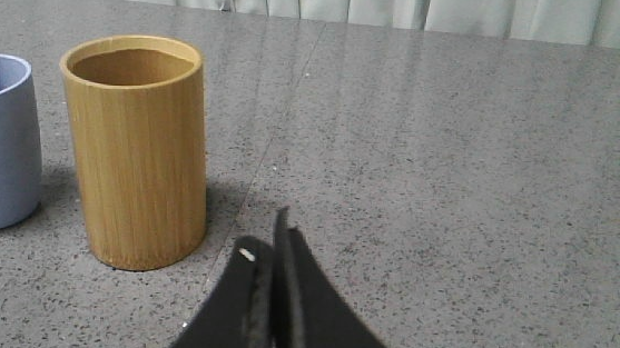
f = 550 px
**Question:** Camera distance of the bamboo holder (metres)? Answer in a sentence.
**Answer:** It's about 0.298 m away.

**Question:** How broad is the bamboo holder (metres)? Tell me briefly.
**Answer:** Around 0.076 m, I'd say.

